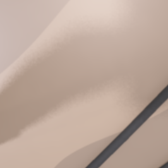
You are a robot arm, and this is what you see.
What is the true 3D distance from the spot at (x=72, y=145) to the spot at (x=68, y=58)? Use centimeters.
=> Roughly 3 cm in a straight line.
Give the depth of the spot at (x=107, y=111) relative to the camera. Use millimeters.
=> Estimated at 110 mm.
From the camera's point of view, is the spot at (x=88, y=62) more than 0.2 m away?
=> no
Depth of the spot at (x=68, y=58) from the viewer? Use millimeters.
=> Estimated at 105 mm.
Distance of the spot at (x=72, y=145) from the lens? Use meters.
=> Its depth is about 0.12 m.
